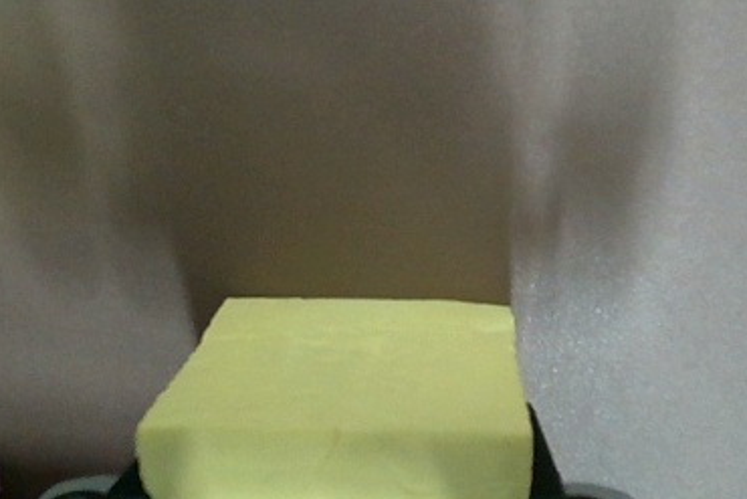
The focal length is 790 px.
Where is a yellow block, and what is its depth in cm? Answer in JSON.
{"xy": [334, 451], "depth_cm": 11.8}
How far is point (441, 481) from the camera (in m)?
0.119
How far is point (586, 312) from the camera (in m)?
0.168
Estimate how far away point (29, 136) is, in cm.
16.4
